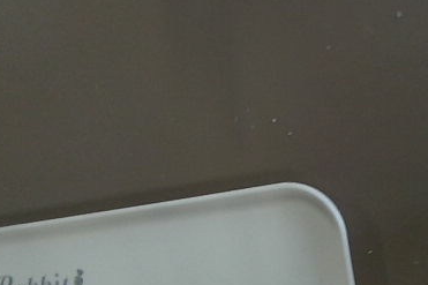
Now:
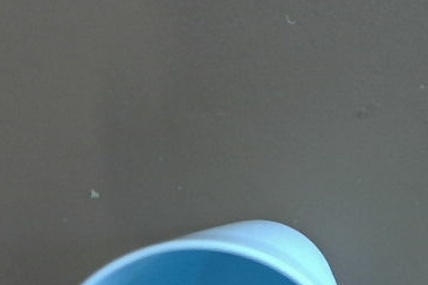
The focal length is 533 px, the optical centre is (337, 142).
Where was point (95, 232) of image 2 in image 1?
out of view
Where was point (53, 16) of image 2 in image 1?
out of view
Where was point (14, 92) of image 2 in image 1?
out of view
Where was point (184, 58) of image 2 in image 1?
out of view
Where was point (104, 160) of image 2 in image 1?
out of view
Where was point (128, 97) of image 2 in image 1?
out of view
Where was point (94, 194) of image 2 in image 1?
out of view
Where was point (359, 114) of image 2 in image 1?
out of view
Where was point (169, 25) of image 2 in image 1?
out of view
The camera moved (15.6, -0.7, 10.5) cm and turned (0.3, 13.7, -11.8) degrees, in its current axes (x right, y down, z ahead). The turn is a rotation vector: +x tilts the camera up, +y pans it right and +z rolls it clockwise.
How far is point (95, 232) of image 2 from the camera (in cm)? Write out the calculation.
Match in image 1: out of view, so can't triangulate
Estimated depth ~ 20.1 cm
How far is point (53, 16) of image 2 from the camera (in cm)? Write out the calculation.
Match in image 1: out of view, so can't triangulate
Estimated depth ~ 20.0 cm
